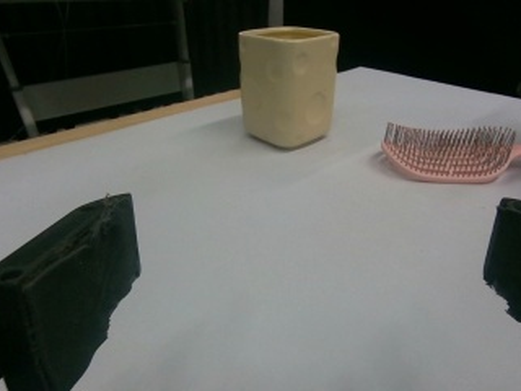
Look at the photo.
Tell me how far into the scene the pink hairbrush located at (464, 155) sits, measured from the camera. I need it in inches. approximately 13.1 in
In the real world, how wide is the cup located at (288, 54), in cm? approximately 9.7 cm
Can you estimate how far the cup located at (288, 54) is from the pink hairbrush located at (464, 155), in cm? approximately 18.9 cm
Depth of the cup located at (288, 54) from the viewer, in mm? approximately 320 mm
